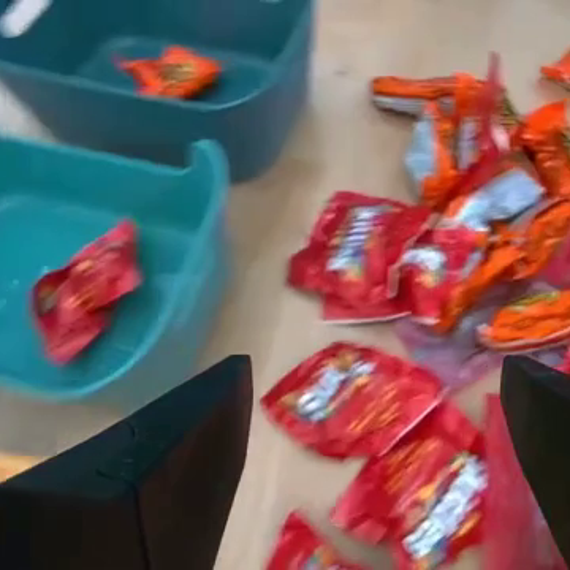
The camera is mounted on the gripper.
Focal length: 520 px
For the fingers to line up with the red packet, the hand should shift 6.1 in left.
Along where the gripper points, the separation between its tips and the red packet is 6.8 in.
